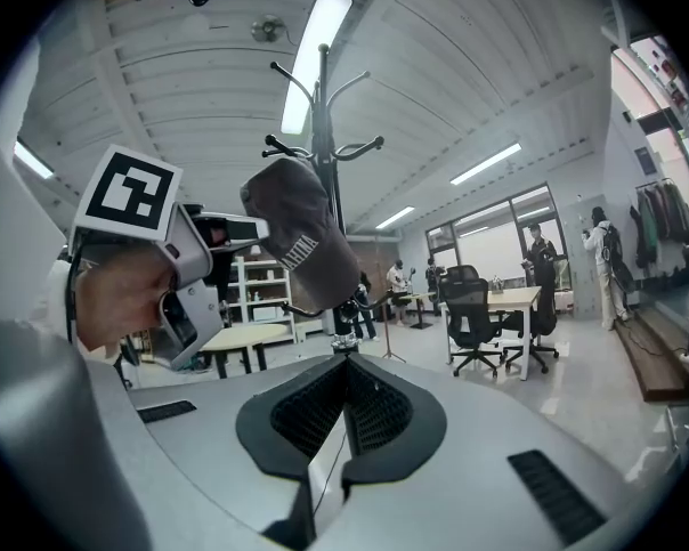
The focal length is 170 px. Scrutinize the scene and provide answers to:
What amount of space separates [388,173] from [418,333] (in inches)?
93.93

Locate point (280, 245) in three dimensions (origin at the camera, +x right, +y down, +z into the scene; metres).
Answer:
(-0.077, -0.036, 0.196)

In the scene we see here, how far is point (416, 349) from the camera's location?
1925 mm

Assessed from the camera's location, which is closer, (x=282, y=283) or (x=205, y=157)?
(x=205, y=157)

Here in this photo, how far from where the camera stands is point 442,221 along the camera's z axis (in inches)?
120.21

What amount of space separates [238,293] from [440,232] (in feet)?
13.007

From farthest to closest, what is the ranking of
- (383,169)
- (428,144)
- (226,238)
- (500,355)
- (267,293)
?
(267,293) > (383,169) > (428,144) > (500,355) > (226,238)

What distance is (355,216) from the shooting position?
3163 mm

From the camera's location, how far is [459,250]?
294.2 cm

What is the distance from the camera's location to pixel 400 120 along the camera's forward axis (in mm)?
1175

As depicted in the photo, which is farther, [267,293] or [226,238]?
[267,293]

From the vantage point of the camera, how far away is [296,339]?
290.6 centimetres

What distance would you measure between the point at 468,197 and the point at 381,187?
1.661m

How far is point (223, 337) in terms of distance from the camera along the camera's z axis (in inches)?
45.46

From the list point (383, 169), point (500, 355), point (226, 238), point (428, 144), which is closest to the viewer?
point (226, 238)

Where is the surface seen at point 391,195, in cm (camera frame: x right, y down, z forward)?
(73.3, -124.8, 246.2)

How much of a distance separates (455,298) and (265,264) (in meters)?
2.866

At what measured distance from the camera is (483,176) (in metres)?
1.857

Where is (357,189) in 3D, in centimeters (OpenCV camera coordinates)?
(18.7, -124.6, 232.4)

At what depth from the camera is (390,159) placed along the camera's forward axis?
67.42 inches

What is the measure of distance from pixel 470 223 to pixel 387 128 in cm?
240.3

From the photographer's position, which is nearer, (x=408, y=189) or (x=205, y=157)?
(x=205, y=157)

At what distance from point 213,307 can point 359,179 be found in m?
2.370
